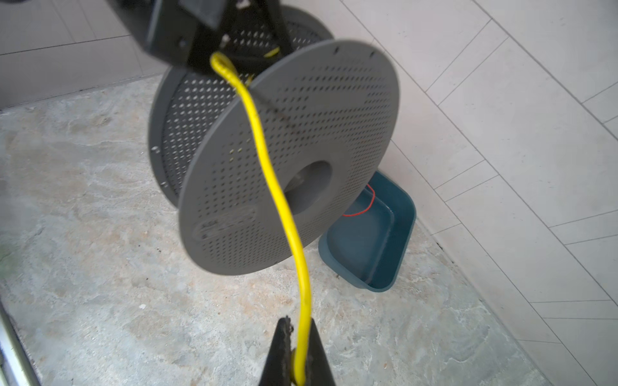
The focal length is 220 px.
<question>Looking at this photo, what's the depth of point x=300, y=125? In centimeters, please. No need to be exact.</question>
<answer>13 centimeters.</answer>
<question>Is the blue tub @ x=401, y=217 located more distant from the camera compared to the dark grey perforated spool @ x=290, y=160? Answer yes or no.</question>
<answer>Yes.</answer>
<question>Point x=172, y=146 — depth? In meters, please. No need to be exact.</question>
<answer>0.15 meters.</answer>
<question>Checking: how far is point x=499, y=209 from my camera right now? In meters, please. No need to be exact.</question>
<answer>0.45 meters.</answer>
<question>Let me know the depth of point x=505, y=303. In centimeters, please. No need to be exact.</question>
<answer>53 centimeters.</answer>
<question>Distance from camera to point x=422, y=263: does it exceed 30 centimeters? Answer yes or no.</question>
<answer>Yes.</answer>
